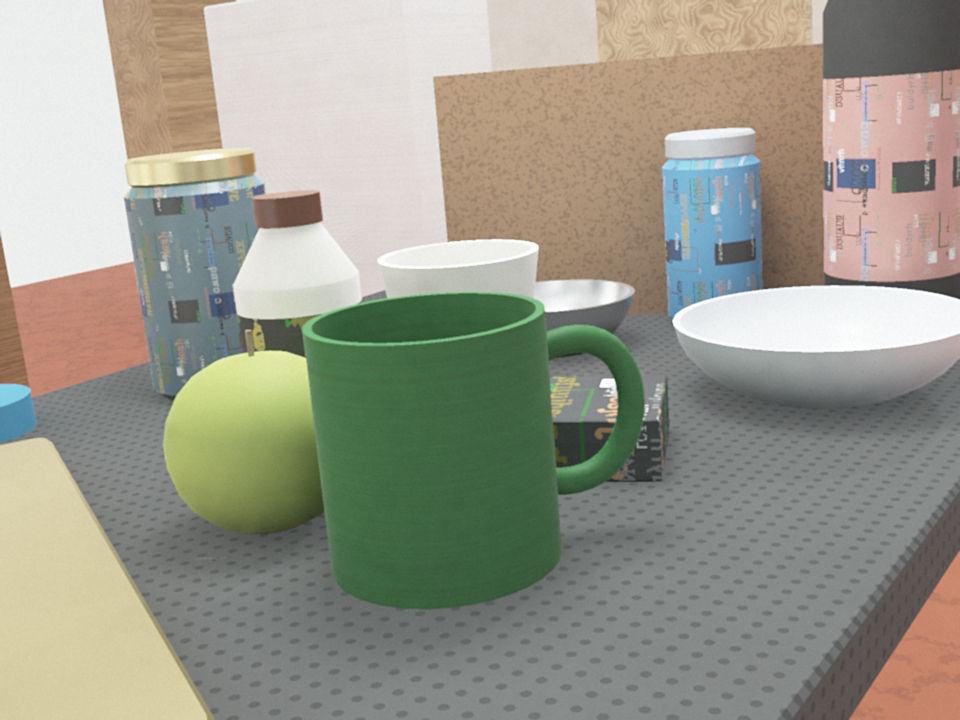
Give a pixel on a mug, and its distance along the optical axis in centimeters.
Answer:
(450,443), 35.4 centimeters

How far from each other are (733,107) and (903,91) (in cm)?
15.6

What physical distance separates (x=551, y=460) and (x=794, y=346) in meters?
0.28

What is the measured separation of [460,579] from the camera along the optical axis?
365mm

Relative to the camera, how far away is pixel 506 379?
35.8cm

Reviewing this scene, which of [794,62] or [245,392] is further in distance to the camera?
[794,62]

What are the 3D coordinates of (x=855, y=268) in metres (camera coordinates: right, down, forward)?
(0.210, -0.051, 0.627)

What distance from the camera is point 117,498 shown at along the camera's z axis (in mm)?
496

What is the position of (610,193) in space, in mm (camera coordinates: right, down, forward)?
(88, -112, 754)

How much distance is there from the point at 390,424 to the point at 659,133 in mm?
449

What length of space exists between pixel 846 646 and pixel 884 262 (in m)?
0.34

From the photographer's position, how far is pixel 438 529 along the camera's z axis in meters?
0.36

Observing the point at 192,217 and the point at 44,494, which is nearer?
the point at 44,494

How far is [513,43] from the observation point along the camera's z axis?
5.67 m

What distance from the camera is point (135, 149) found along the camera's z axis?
391.9 centimetres

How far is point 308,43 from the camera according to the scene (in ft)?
7.10

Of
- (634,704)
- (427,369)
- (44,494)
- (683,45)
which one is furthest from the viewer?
(683,45)

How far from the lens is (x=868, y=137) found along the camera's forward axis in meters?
0.60
